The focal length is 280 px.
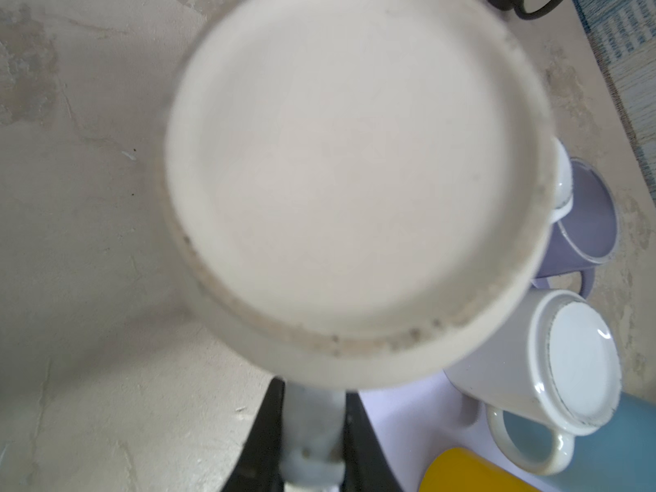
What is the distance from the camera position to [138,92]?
18.7cm

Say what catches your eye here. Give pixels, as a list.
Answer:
- handle (314,415)

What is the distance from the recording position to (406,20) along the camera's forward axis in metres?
0.053

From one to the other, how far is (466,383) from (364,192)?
0.744ft

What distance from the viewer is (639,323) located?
1.177ft

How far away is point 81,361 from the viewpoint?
154 mm

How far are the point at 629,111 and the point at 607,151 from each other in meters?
0.147

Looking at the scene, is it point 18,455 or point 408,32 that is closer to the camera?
point 408,32

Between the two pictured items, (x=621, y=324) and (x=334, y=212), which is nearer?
(x=334, y=212)

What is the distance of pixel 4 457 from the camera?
13.7cm

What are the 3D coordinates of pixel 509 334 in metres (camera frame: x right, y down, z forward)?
(0.118, 0.054, 0.186)

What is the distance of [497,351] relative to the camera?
0.191m

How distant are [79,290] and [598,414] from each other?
32.1 cm

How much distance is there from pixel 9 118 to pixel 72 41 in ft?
0.211

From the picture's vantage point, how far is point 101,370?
0.156 meters

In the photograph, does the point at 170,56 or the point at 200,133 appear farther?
the point at 170,56

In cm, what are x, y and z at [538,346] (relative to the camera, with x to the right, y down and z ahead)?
(12.7, 5.7, 17.3)

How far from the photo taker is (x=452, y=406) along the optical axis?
0.774 feet
